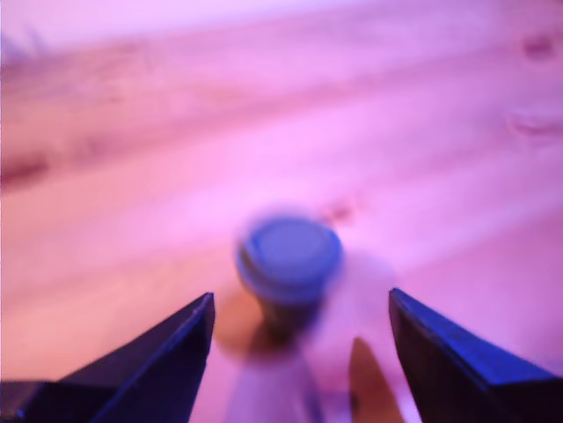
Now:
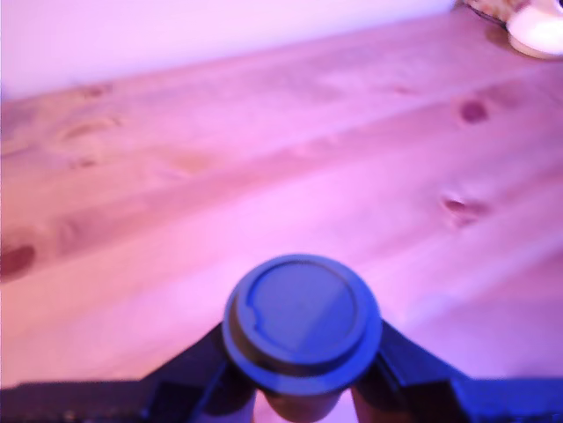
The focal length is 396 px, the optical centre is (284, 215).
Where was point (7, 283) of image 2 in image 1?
[14, 190]
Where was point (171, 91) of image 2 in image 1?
[206, 44]
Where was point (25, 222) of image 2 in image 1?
[43, 142]
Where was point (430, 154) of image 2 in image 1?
[490, 85]
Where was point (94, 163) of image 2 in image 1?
[121, 99]
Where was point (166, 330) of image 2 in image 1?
[175, 233]
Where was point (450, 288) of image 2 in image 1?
[524, 202]
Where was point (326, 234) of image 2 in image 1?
[367, 153]
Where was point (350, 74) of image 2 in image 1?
[396, 26]
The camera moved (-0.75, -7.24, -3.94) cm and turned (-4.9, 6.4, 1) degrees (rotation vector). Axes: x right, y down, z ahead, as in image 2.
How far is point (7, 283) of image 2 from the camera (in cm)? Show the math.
In image 1: (14, 190)
Lens distortion: small
Corrected for the turn = (14, 190) rotated by (4.9, -6.4, -1) degrees = (-60, 157)
Disparity in y = 157 - 283 = -126 px
Pixels from centre = 157 - 215 = -58 px
Depth = (focal length * move down - pixels from centre * move ahead) / disparity = (396 * (-7.24) - (-58) * (-3.94)) / (-126) = (-2867.04 - 228.52) / (-126) = -3095.56 / (-126) = 24.6 cm
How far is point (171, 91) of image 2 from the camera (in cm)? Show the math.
In image 1: (206, 44)
Lens distortion: small
Corrected for the turn = (206, 44) rotated by (4.9, -6.4, -1) degrees = (151, -2)
Disparity in y = -2 - 91 = -93 px
Pixels from centre = -2 - 215 = -217 px
Depth = (focal length * move down - pixels from centre * move ahead) / disparity = (396 * (-7.24) - (-217) * (-3.94)) / (-93) = (-2867.04 - 854.98) / (-93) = -3722.02 / (-93) = 40.0 cm
